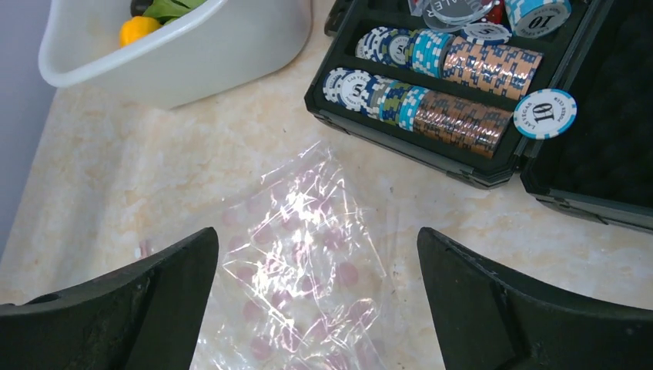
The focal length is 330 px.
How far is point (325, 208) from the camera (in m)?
0.370
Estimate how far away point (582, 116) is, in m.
0.239
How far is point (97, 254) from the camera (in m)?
0.516
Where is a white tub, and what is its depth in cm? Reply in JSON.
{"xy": [236, 38], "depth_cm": 35.1}
